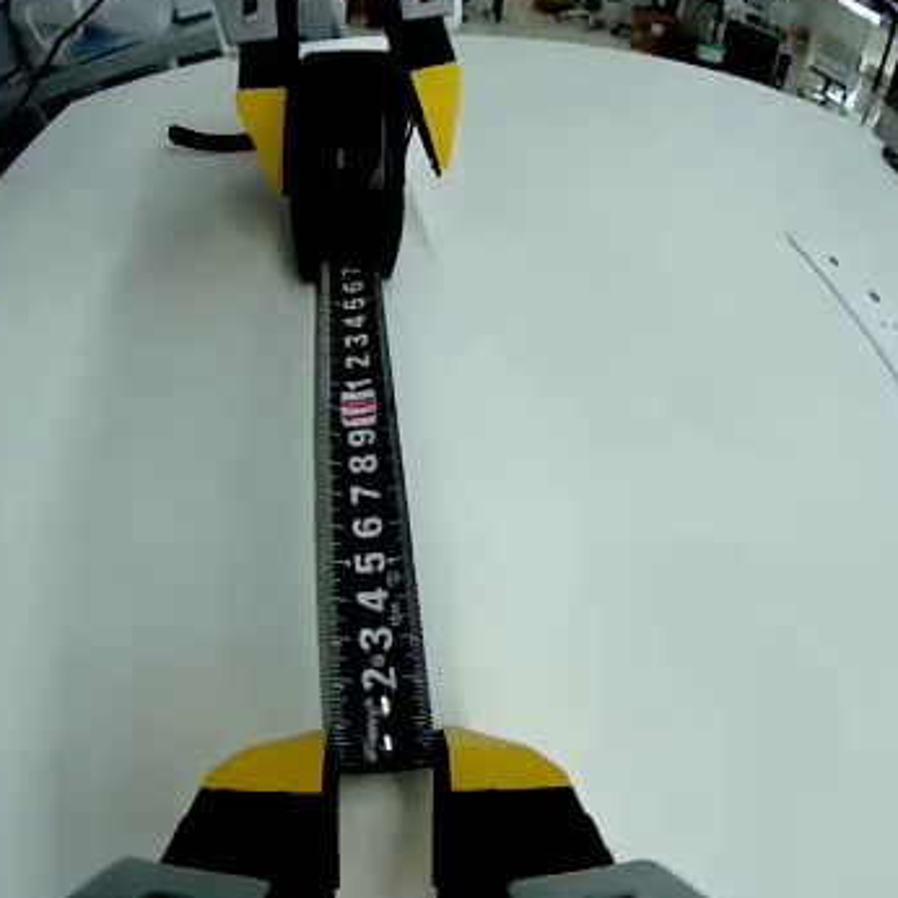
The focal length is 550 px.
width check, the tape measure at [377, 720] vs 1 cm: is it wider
Yes
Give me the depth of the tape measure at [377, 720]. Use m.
0.115
